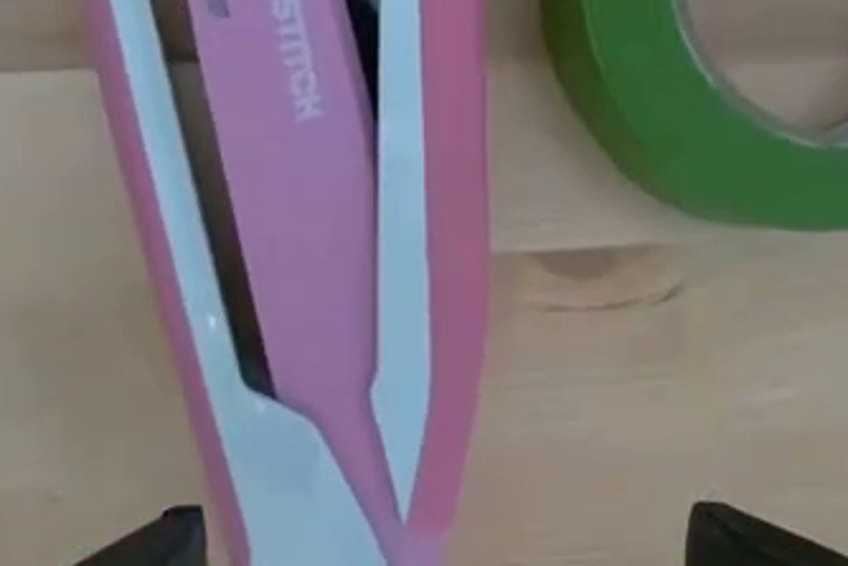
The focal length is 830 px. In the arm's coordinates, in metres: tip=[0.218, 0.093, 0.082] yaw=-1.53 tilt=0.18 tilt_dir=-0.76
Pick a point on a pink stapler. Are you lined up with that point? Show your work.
Pink stapler: at (336, 435)
Going straight down, the gripper lands at: (386, 417)
Gap right in the picture ~ -0.010 m
Gap up in the picture ~ -0.004 m
Picture right, in the arm's axes = (cos(yaw), sin(yaw)) = (cos(-1.53), sin(-1.53)) = (0.041, -0.999)
Picture up, in the arm's axes = (-sin(yaw), cos(yaw)) = (0.999, 0.041)
Move = gap right * picture right + gap up * picture up = -0.010 * (0.041, -0.999) + (-0.004) * (0.999, 0.041) = (-0.004, 0.010) m
Target = tip + move = (0.218, 0.093) + (-0.004, 0.010) = (0.214, 0.103) m
Length of the move = sqrt((-0.004)**2 + 0.010**2) = 0.011 m
Lined up (within 0.02 m)? 0.011 < 0.02, so yes
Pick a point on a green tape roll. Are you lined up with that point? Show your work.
Green tape roll: at (747, 168)
Going straight down, the gripper lands at: (386, 417)
Gap right in the picture ~ 0.080 m
Gap up in the picture ~ 0.051 m
Picture right, in the arm's axes = (cos(yaw), sin(yaw)) = (cos(-1.53), sin(-1.53)) = (0.041, -0.999)
Picture up, in the arm's axes = (-sin(yaw), cos(yaw)) = (0.999, 0.041)
Move = gap right * picture right + gap up * picture up = 0.080 * (0.041, -0.999) + 0.051 * (0.999, 0.041) = (0.054, -0.078) m
Target = tip + move = (0.218, 0.093) + (0.054, -0.078) = (0.272, 0.015) m
Length of the move = sqrt(0.054**2 + (-0.078)**2) = 0.095 m
Lined up (within 0.02 m)? 0.095 >= 0.02, so no
